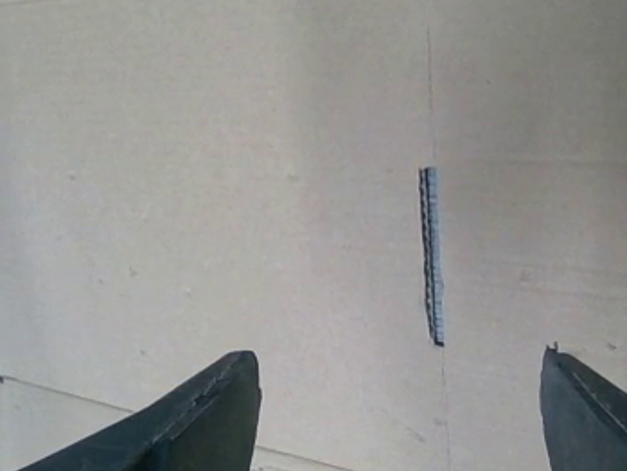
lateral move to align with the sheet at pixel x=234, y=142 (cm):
left 5.8
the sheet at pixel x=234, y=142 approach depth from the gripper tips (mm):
114
